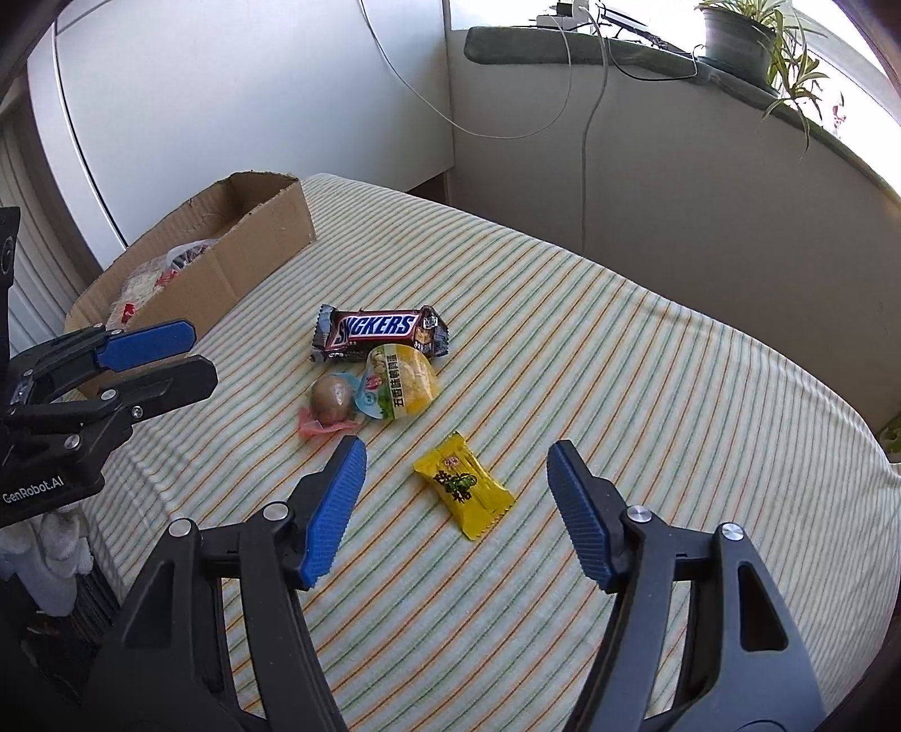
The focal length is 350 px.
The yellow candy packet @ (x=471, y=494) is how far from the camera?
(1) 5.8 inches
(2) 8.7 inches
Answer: 1
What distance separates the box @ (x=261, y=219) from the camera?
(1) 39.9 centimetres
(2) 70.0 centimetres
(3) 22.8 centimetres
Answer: 3
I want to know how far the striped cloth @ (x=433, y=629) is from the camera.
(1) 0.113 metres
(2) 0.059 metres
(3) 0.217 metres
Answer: 1
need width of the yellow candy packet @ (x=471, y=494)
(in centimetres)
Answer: 2.4 centimetres
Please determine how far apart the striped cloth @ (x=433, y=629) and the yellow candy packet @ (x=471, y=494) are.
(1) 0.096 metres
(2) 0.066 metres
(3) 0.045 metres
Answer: 2
